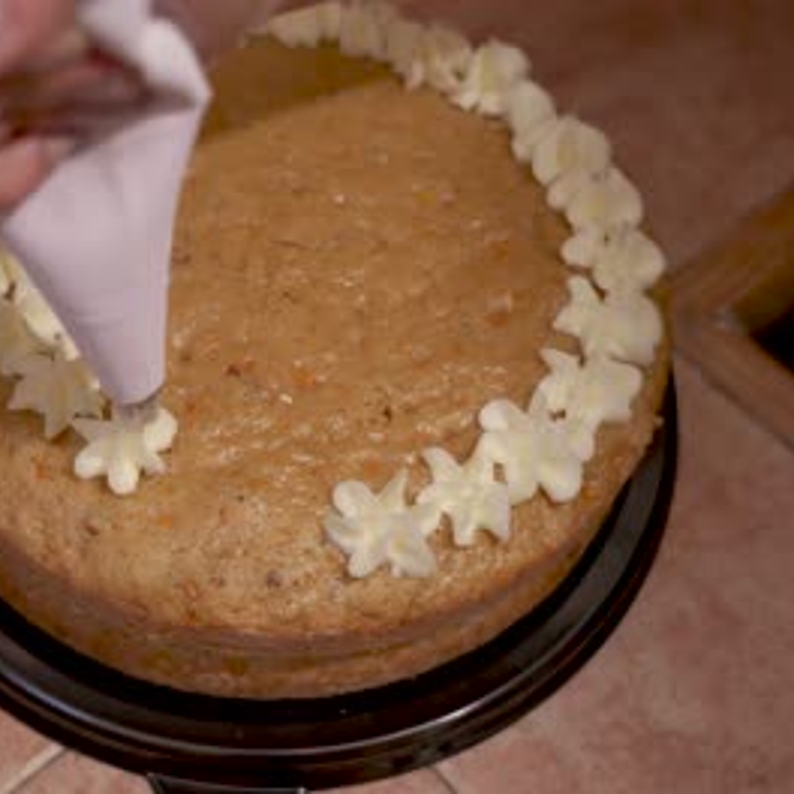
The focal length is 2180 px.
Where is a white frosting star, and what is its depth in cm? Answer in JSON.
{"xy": [612, 323], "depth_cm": 66.1}
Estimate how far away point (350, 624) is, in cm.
61.9
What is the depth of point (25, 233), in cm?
47.9
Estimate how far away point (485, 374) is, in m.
0.65
